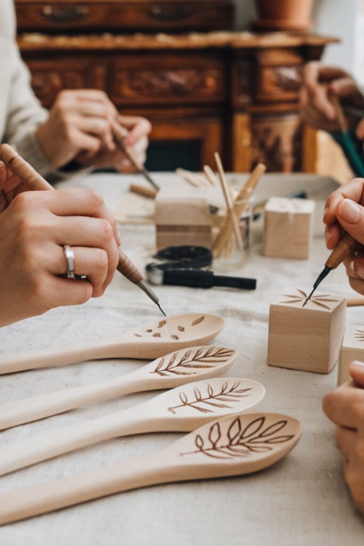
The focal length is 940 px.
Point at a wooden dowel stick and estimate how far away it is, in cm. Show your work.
Position in the image: (228, 201)
Edge pixels: (215, 152), (242, 251)
Apparent size = √((242 − 215)² + (251 − 152)²) = 103 px
Real size ≈ 12.8 cm
Distance from the camera = focal length × real size / apparent size = 940 × 12.8 / 103 = 116.8 cm
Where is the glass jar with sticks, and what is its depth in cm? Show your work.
Position in the image: (235, 223)
Edge pixels: (226, 271), (259, 163)
Apparent size = √((259 − 226)² + (271 − 163)²) = 113 px
Real size ≈ 14.3 cm
Distance from the camera = focal length × real size / apparent size = 940 × 14.3 / 113 = 119.0 cm
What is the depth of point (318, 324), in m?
0.924
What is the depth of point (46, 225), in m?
0.881
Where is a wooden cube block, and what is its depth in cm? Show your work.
Position in the image: (306, 331)
Edge pixels: (290, 367), (322, 294)
Apparent size = √((322 − 290)² + (367 − 294)²) = 80 px
Real size ≈ 8.0 cm
Distance from the camera = focal length × real size / apparent size = 940 × 8.0 / 80 = 94.0 cm
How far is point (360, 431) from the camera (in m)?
0.777
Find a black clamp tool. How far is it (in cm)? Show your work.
Position in the image: (190, 270)
Edge pixels: (149, 264), (256, 283)
Apparent size = √((256 − 149)² + (283 − 264)²) = 109 px
Real size ≈ 13.2 cm
Distance from the camera = focal length × real size / apparent size = 940 × 13.2 / 109 = 113.8 cm
